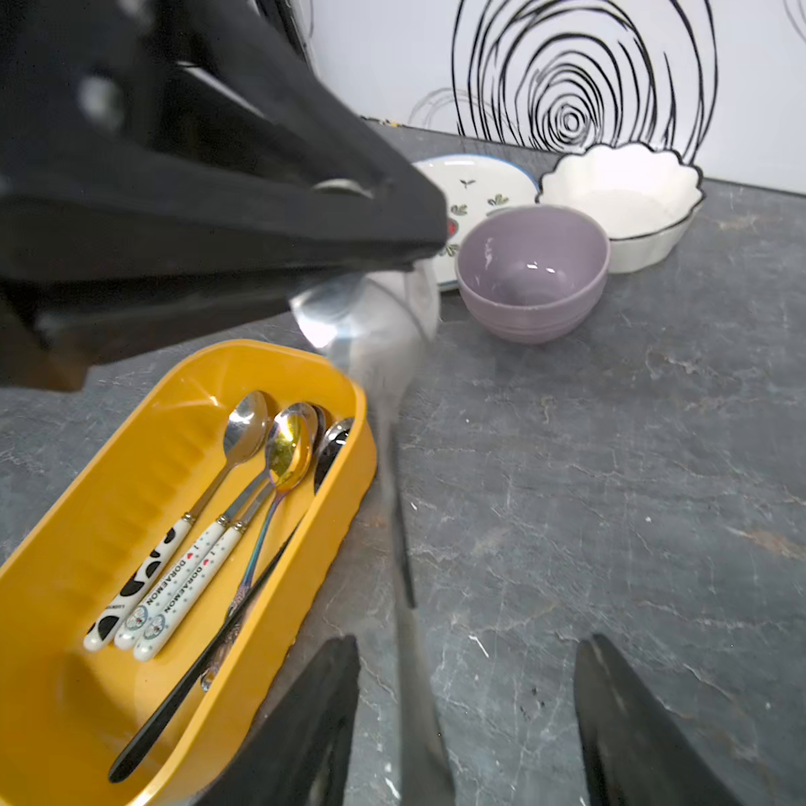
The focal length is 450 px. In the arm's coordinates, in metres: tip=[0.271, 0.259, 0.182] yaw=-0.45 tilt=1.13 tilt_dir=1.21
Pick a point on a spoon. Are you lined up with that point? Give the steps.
Spoon: at (247, 421)
Where the gripper would land if it went straight down: (528, 729)
Gap right in the picture ≈ -0.198 m
Gap up in the picture ≈ 0.182 m
Picture right, in the arm's axes = (cos(yaw), sin(yaw)) = (cos(-0.45), sin(-0.45)) = (0.900, -0.435)
Picture up, in the arm's axes = (-sin(yaw), cos(yaw)) = (0.435, 0.900)
Move = gap right × picture right + gap up × picture up = -0.198 × (0.900, -0.435) + 0.182 × (0.435, 0.900) = (-0.099, 0.250) m
New position = tip + move = (0.271, 0.259) + (-0.099, 0.250) = (0.172, 0.509) m
Distance to move = √((-0.099)² + 0.250²) = 0.269 m
Lined up (within 0.02 m)? 0.269 ≥ 0.02, so no
